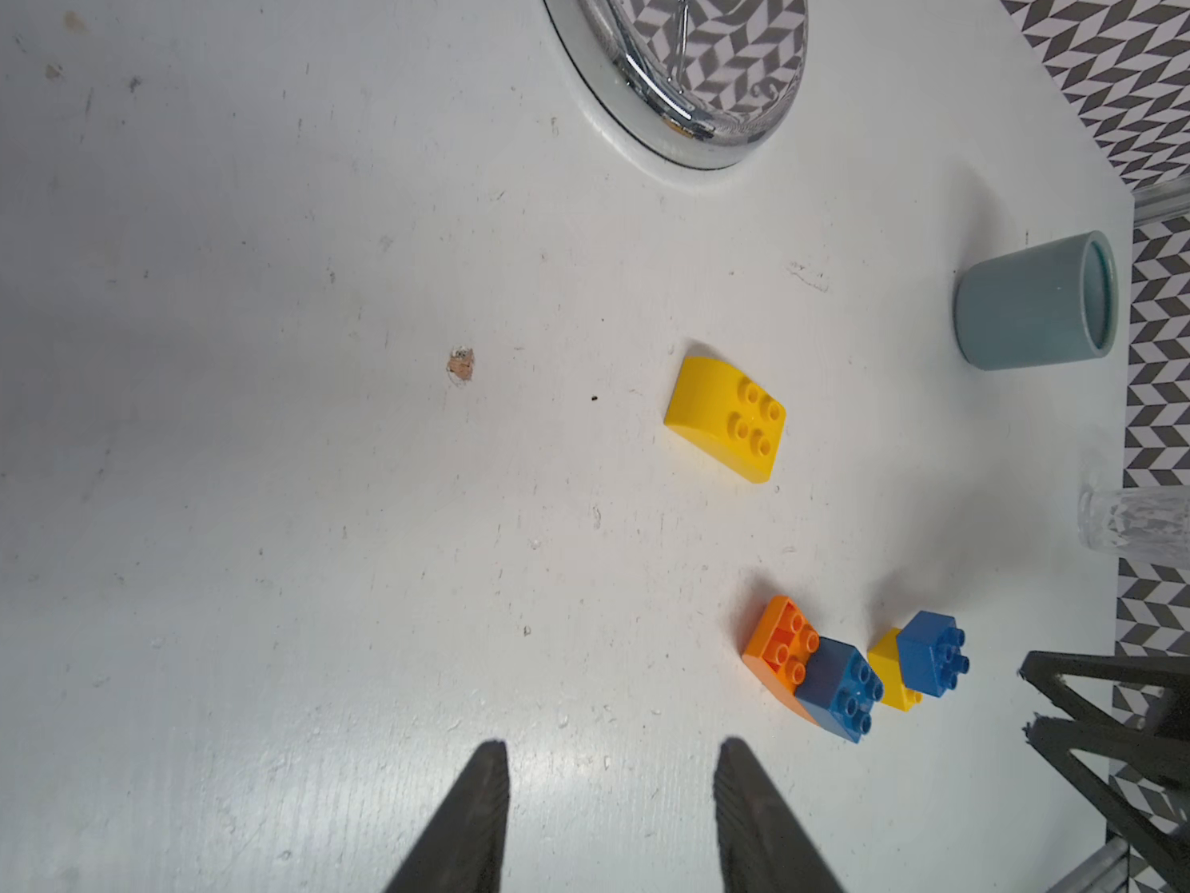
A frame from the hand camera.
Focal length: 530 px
Q: In a depth map from this camera where larger values mean farther, would the grey-blue cup have a smaller value than the yellow brick at <723, 415>?
A: no
Q: Which half of the photo should I crop off to remove the mounted blue brick at <931, 641>, right or left?
A: right
Q: With the grey-blue cup in the right hand and the mounted blue brick at <931, 641> in the left, each pinched across its width, which hand has the smaller gap between its fingers, right arm or left arm?
A: left arm
Q: Which way would a fan aimed from the mounted blue brick at <931, 641> at the yellow brick at <723, 415> push the air, left or right as seen by the camera?
A: left
Q: If an editor dragged the two together until they overlapped, respecting occlusion by depth, which of the grey-blue cup or the yellow brick at <723, 415> would get covered?
A: the grey-blue cup
Q: Would the mounted blue brick at <931, 641> have a smaller row number than the grey-blue cup in an image array where row 0 is the top?
A: no
